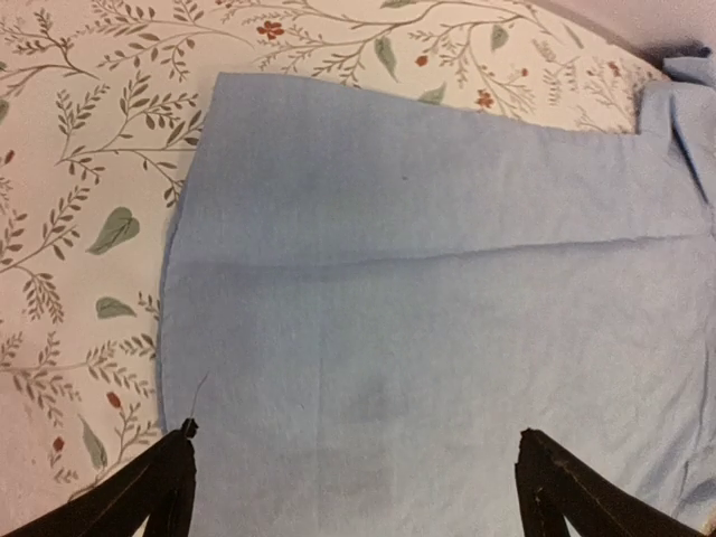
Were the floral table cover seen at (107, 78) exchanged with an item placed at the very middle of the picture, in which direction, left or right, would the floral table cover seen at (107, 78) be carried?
right
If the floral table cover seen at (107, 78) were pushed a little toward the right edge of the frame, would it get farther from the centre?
no
